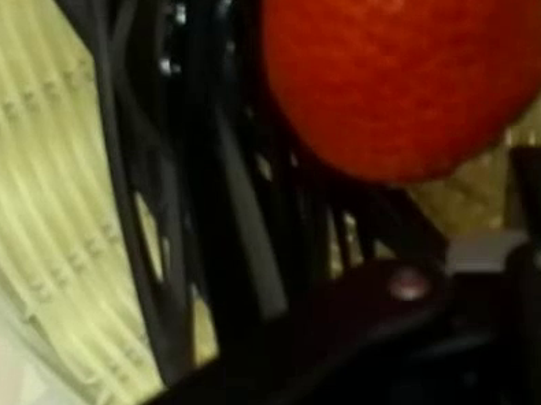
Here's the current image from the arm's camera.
Report the point-to-point distance between the spot at [449, 44] and the spot near [403, 28]. I need it in cm. Return JSON.
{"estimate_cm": 0.8}

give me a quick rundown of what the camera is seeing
A blurry close-up with a rounded, bright red-orange object at the top right, possibly a citrus fruit. Black gripper parts run through the middle and along the bottom right. A pale yellow woven-looking surface fills much of the left side.

Say the depth of the spot near [403, 28]. I need it in cm. Return JSON.
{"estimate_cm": 14.8}

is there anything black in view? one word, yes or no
Yes

What's the distance to the spot at [359, 162] from the camera position? I need it in cm. Return JSON.
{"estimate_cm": 16.4}

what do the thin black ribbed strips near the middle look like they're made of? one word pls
Plastic

If I'm looking through this camera, how far away is the spot at [97, 282]? I need it in cm. Return JSON.
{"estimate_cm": 23.0}

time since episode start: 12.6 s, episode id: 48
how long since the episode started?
It has been 12.6 s since the episode started.

